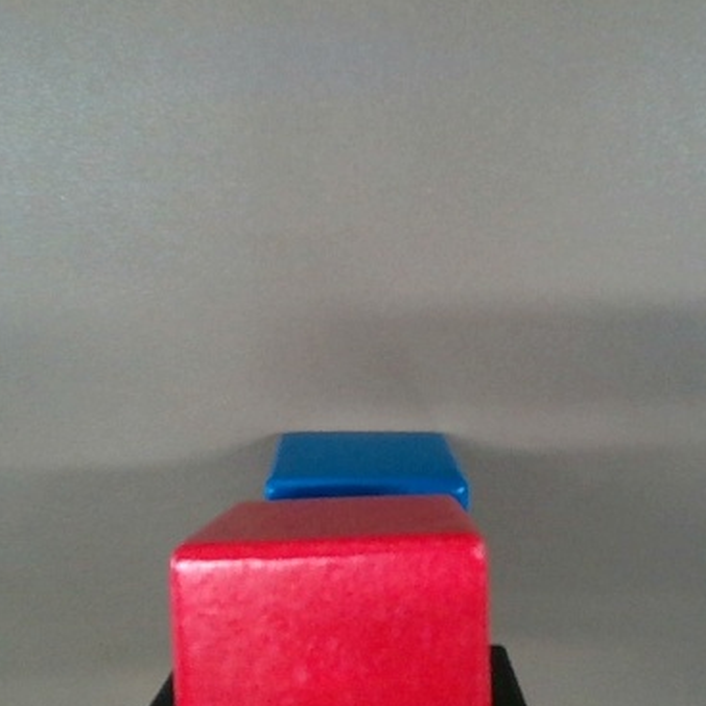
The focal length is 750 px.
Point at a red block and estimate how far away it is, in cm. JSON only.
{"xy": [330, 689], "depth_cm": 11.8}
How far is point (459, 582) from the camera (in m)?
0.119
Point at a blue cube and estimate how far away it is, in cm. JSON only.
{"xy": [363, 467], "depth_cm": 18.6}
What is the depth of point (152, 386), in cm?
21.0
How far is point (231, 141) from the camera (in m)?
0.198
